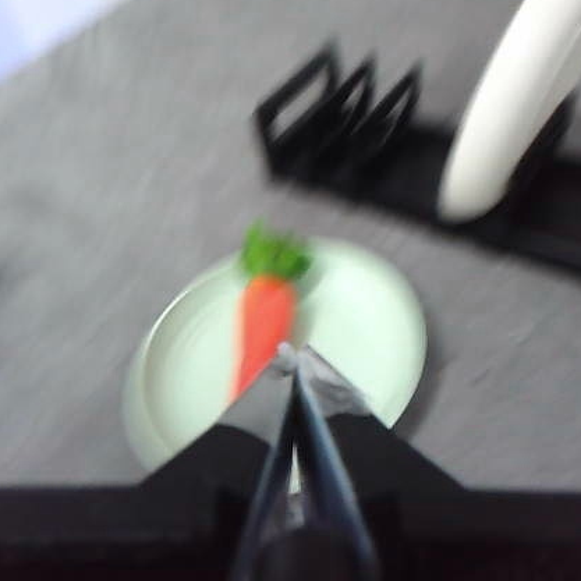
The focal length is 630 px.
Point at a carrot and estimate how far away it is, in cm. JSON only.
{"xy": [275, 259], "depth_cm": 46.9}
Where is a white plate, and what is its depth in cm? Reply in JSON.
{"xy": [361, 316], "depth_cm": 46.7}
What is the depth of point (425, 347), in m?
0.436
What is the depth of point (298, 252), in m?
0.481
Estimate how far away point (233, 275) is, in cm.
52.2
